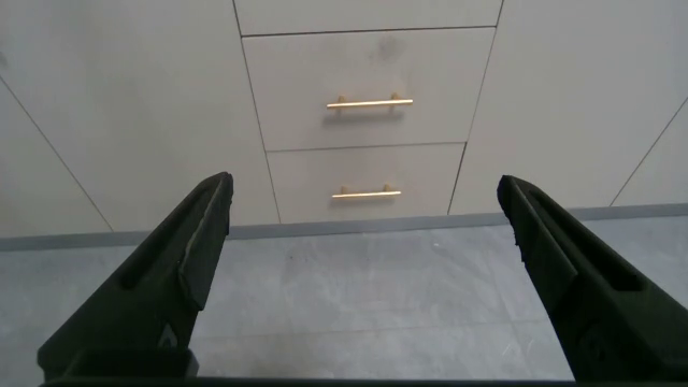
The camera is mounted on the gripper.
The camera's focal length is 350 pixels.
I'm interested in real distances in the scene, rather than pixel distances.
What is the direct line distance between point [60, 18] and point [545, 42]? 76.2 cm.
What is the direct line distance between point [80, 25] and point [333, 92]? 40.3 cm.
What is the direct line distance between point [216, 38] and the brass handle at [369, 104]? 27.5 cm.
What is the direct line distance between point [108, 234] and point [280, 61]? 71.5 cm.
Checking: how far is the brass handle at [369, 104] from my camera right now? 63.6 cm.
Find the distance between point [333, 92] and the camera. 63.1 cm.
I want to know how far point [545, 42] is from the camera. 58.2 cm.
